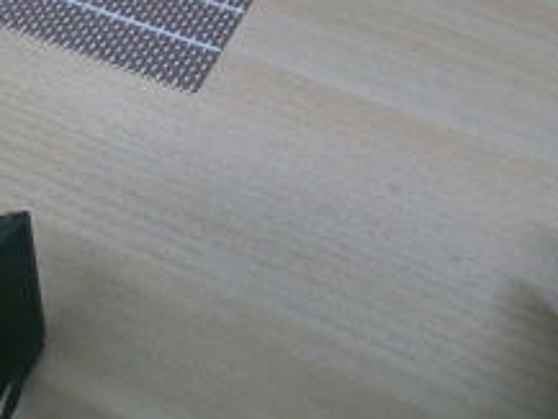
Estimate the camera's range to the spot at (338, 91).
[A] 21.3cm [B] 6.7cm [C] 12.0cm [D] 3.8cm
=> C
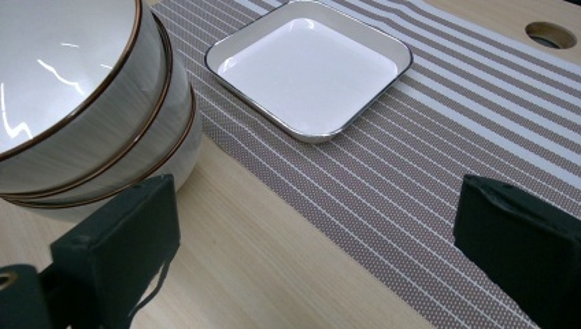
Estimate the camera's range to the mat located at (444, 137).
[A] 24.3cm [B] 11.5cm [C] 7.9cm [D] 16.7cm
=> A
